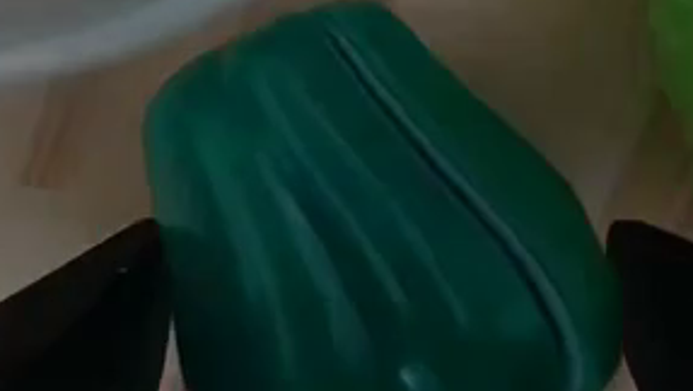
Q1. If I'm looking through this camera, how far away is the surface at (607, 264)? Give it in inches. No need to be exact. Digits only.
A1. 3

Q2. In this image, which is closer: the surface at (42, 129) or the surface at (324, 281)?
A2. surface at (324, 281)

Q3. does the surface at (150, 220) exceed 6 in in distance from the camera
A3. No.

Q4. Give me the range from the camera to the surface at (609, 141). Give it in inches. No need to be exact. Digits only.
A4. 4

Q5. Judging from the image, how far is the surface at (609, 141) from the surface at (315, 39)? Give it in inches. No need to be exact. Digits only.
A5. 2

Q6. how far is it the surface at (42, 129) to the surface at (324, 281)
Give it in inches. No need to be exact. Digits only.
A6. 2

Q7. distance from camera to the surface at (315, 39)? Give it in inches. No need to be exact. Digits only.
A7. 3

